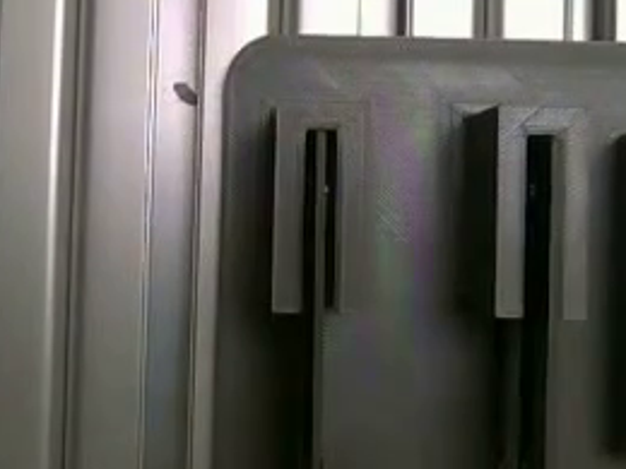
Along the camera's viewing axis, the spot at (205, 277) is 18.3cm out.
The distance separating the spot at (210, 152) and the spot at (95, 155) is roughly 2.3cm.
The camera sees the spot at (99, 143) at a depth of 18.2cm.
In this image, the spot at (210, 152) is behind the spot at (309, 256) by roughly 2.6cm.
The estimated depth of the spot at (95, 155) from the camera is 18.2cm.
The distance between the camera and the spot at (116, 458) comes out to 18.3cm.
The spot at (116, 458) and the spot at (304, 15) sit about 9.3cm from each other.
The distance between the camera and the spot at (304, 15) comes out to 18.4cm.
